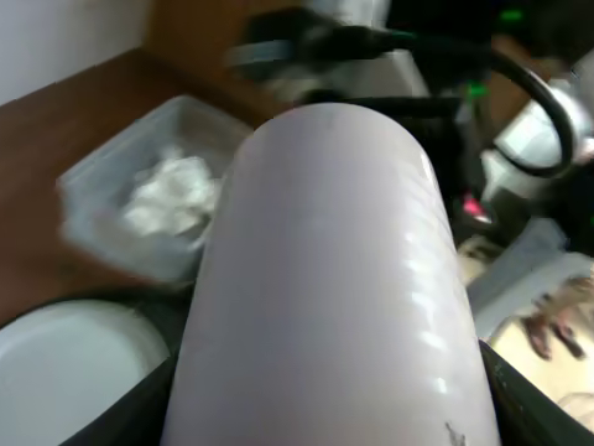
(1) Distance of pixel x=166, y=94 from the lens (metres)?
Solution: Roughly 0.913 metres.
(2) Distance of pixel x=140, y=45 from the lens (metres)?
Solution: Roughly 1.002 metres.
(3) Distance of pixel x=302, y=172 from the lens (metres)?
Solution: Roughly 0.096 metres.
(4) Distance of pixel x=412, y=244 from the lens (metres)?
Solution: Roughly 0.085 metres.
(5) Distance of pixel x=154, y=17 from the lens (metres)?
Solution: Roughly 0.958 metres.
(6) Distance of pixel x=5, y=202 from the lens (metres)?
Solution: Roughly 0.581 metres.
